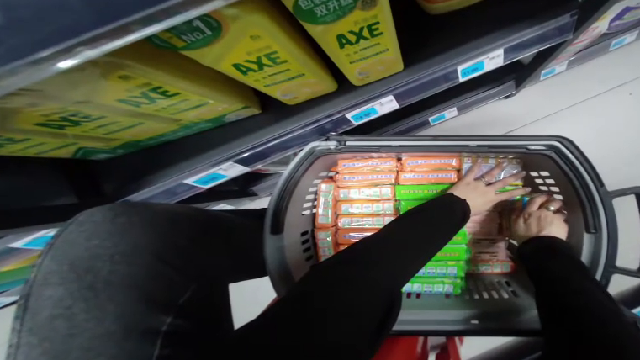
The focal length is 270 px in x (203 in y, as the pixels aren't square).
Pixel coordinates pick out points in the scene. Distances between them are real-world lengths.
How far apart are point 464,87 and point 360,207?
1.486 ft

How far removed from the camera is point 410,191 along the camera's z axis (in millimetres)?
457

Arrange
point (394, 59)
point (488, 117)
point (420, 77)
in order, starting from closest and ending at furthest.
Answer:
point (394, 59) < point (420, 77) < point (488, 117)

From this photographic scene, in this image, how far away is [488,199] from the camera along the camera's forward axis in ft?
1.237

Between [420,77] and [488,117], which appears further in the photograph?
[488,117]

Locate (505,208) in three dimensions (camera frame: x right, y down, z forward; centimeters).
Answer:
(35.0, 8.2, 45.3)

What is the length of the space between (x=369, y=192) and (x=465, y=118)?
458 millimetres

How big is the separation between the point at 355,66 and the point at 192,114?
8.41 inches

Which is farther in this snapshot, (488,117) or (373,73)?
(488,117)

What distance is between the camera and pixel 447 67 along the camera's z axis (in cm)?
33.4

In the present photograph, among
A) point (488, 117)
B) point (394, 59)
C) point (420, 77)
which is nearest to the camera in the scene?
point (394, 59)

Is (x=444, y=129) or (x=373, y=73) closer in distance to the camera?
(x=373, y=73)

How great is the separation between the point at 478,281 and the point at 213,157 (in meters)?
0.523

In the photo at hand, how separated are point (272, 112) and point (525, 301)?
55.3cm

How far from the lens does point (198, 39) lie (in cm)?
24.5

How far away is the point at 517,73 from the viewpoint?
1.688 ft

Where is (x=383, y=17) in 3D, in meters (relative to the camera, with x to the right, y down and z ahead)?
(0.054, -0.201, 0.235)

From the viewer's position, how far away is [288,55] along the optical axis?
0.950 ft

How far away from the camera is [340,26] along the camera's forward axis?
0.782ft

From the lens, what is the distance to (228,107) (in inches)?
15.91

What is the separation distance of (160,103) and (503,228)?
1.867 ft

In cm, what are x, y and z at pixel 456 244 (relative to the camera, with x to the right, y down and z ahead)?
(22.6, 15.1, 43.2)

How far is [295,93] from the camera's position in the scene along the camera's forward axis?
1.242 feet
